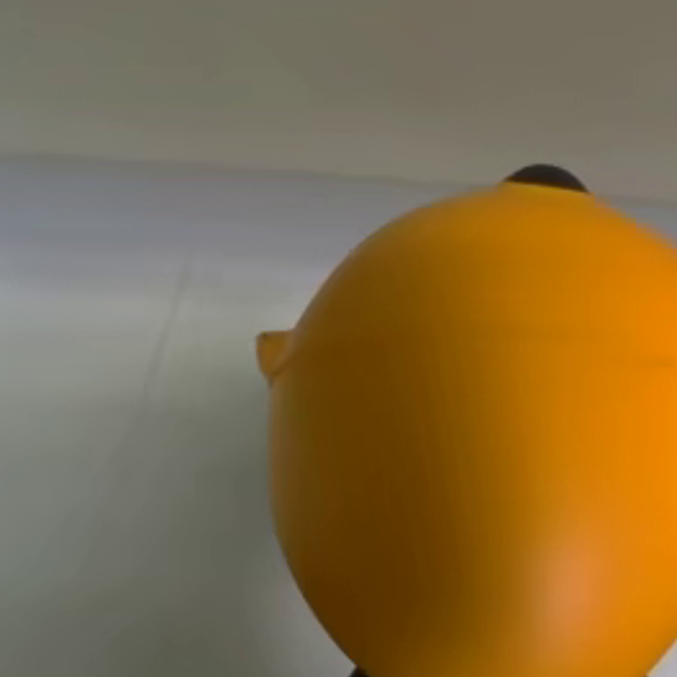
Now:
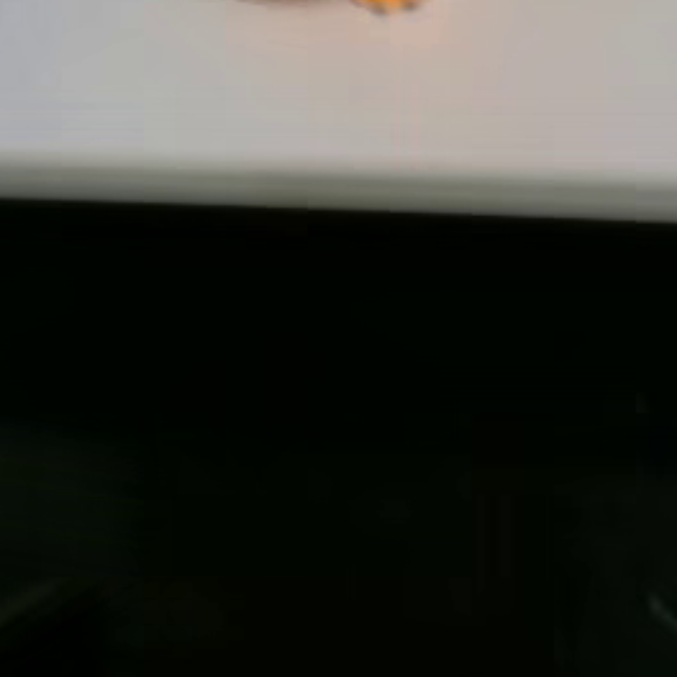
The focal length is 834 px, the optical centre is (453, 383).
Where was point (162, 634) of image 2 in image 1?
out of view
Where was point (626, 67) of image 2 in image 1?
out of view
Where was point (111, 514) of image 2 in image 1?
out of view
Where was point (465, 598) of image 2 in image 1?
out of view
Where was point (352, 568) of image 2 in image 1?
out of view
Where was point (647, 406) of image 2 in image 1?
out of view
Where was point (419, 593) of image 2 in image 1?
out of view
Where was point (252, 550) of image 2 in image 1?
out of view
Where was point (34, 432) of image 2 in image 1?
out of view
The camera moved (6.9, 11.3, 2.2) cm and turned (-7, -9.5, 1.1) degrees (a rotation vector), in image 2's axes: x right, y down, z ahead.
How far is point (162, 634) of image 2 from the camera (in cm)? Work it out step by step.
In image 1: out of view, so can't triangulate
Depth by eye ≈ 23.0 cm
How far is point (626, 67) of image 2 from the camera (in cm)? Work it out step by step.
In image 1: out of view, so can't triangulate
Depth by eye ≈ 18.9 cm
